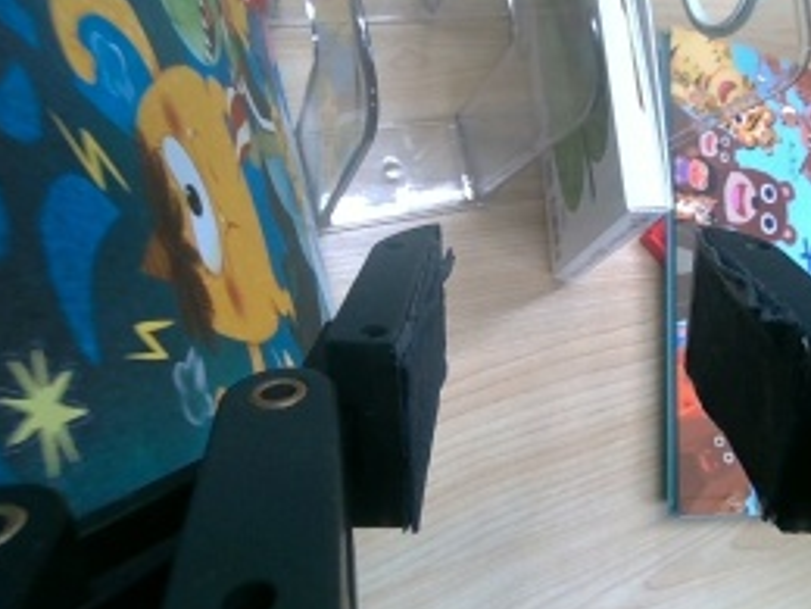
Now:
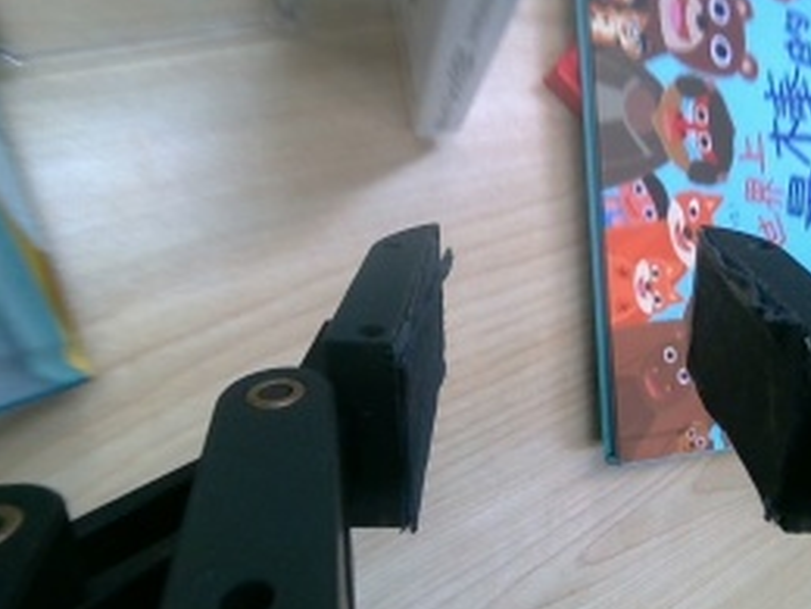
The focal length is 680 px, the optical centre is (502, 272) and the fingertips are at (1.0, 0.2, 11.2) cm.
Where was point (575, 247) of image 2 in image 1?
[655, 359]
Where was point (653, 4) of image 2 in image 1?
[720, 191]
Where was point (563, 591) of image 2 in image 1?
[632, 606]
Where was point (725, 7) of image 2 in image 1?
[773, 191]
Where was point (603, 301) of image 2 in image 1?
[673, 399]
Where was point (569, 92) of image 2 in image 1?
[657, 249]
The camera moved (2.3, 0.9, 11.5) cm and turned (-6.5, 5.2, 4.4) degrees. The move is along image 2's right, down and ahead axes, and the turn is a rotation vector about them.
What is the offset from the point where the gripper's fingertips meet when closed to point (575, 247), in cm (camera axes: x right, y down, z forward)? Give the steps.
Match in image 1: (655, 359)
Lens distortion: small
Without the rotation = (655, 359) rotated by (6.5, -5.2, -4.4) degrees = (594, 271)
Disparity in y = 271 - 247 = 24 px
Pixels from centre = 271 - 272 = -1 px
Depth = (focal length · move down - pixels from centre · move ahead) / disparity = (680 · 0.9 - (-1) · 11.5) / 24 = (612 - (-11.5)) / 24 = 623.5 / 24 = 26.0 cm
Right of the camera = (x - centre x) · depth / focal length = (575 - 502) · 26.0 / 680 = 2.8 cm
Down from the camera = (y - centre y) · depth / focal length = (247 - 272) · 26.0 / 680 = -1.0 cm
Offset = (right, down, depth) - fingertips = (2.8, -1.0, 26.0) - (1.0, 0.2, 11.2) = (1.8, -1.2, 14.8) cm
Would the fingertips close on that exact spot? no
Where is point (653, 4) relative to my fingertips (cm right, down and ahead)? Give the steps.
Match in image 1: (720, 191)
Lens distortion: small
Without the rotation = (720, 191) rotated by (6.5, -5.2, -4.4) degrees = (648, 100)
Disparity in y = 100 - 4 = 96 px
Pixels from centre = 100 - 272 = -172 px
Depth = (focal length · move down - pixels from centre · move ahead) / disparity = (680 · 0.9 - (-172) · 11.5) / 96 = (612 - (-1978)) / 96 = 2590 / 96 = 27.0 cm
Right of the camera = (x - centre x) · depth / focal length = (653 - 502) · 27.0 / 680 = 6.0 cm
Down from the camera = (y - centre y) · depth / focal length = (4 - 272) · 27.0 / 680 = -10.6 cm
Offset = (right, down, depth) - fingertips = (6.0, -10.6, 27.0) - (1.0, 0.2, 11.2) = (5.0, -10.8, 15.8) cm
Would the fingertips close on that exact spot? no
